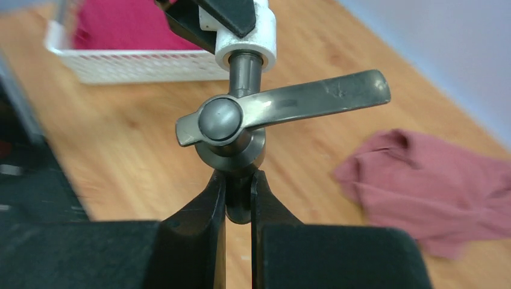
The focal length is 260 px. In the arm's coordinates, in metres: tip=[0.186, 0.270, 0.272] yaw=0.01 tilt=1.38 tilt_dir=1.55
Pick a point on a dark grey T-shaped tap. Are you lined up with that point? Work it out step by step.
Dark grey T-shaped tap: pixel (283, 105)
Where the gripper would land if it went straight down: (242, 177)
Gap right in the image ≈ 0.009 m
Gap up in the image ≈ 0.008 m
Image right, in the arm's axes = (cos(yaw), sin(yaw)) = (cos(0.01), sin(0.01)) = (1.000, 0.010)
Image up, in the arm's axes = (-sin(yaw), cos(yaw)) = (-0.010, 1.000)
Move = gap right · image right + gap up · image up = 0.009 · (1.000, 0.010) + 0.008 · (-0.010, 1.000) = (0.009, 0.008) m
New position = tip + move = (0.186, 0.270) + (0.009, 0.008) = (0.195, 0.278) m
Length of the move = √(0.009² + 0.008²) = 0.012 m
Lined up (within 0.02 m)? 0.012 < 0.02, so yes
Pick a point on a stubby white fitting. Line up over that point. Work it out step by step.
Stubby white fitting: pixel (246, 39)
Where the gripper would land if it went straight down: (242, 177)
Gap right in the image ≈ -0.004 m
Gap up in the image ≈ 0.063 m
Image right, in the arm's axes = (cos(yaw), sin(yaw)) = (cos(0.01), sin(0.01)) = (1.000, 0.010)
Image up, in the arm's axes = (-sin(yaw), cos(yaw)) = (-0.010, 1.000)
Move = gap right · image right + gap up · image up = -0.004 · (1.000, 0.010) + 0.063 · (-0.010, 1.000) = (-0.005, 0.063) m
New position = tip + move = (0.186, 0.270) + (-0.005, 0.063) = (0.181, 0.333) m
Length of the move = √((-0.005)² + 0.063²) = 0.063 m
Lined up before moving (within 0.02 m)? 0.063 ≥ 0.02, so no
